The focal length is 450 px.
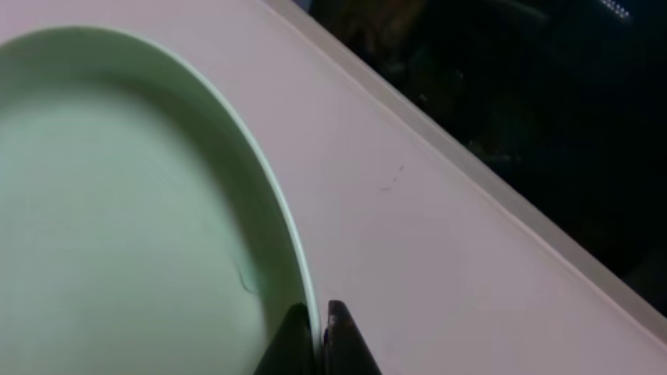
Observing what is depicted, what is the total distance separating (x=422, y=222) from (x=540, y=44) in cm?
20.2

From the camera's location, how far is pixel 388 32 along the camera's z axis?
1.499 ft

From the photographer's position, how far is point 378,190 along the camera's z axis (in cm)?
46.0

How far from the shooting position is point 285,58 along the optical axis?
17.99 inches

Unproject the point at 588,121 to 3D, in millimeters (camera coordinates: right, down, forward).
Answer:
(240, -63, 432)

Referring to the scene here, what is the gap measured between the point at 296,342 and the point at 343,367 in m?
0.011

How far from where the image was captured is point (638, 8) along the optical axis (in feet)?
1.341

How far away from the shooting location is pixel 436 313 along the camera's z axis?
467mm

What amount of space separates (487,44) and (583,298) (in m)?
0.259

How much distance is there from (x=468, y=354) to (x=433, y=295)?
0.070 meters

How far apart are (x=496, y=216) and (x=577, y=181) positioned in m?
0.084

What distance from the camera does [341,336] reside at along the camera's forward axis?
7.6cm

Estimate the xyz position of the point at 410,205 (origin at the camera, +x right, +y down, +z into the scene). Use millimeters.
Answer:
(76, 18, 456)

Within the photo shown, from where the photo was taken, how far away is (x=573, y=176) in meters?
0.441

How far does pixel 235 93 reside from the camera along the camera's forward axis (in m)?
0.472

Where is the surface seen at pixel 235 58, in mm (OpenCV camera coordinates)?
(-103, -136, 467)

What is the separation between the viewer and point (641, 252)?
0.441 m

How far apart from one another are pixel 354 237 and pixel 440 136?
0.440ft
